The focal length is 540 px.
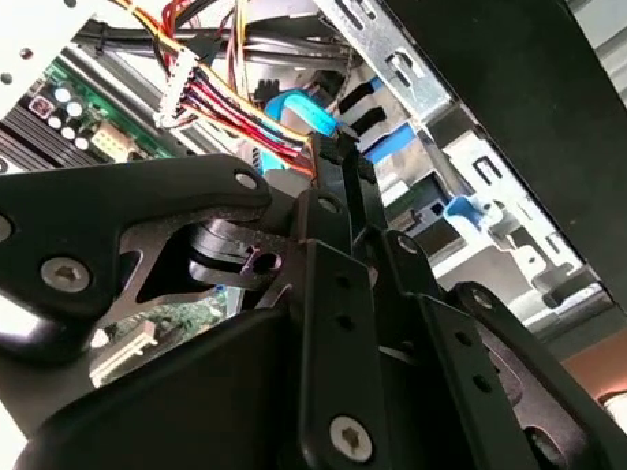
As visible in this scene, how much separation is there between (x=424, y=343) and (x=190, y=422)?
0.047m

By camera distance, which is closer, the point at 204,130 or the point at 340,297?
the point at 340,297

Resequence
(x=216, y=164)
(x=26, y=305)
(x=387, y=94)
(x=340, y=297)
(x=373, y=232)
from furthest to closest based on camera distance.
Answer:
(x=387, y=94)
(x=373, y=232)
(x=216, y=164)
(x=340, y=297)
(x=26, y=305)

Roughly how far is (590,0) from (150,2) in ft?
0.823

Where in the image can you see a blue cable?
[303, 111]

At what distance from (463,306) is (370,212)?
0.116ft

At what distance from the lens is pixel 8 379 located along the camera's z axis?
0.065 m

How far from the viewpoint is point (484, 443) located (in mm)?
75

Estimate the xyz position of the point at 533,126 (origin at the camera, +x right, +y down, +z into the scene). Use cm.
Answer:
(6.4, -3.2, 15.9)

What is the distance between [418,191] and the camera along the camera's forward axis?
20.4 centimetres

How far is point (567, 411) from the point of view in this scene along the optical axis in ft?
0.332

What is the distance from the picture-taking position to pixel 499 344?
11.5cm

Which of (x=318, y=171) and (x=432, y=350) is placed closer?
(x=432, y=350)

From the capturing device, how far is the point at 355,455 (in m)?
0.065

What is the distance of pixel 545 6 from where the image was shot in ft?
0.449

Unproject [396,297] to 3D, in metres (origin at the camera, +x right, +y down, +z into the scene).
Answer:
(0.017, 0.013, 0.112)

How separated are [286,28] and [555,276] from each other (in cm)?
15.3

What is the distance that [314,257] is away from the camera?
0.096 m
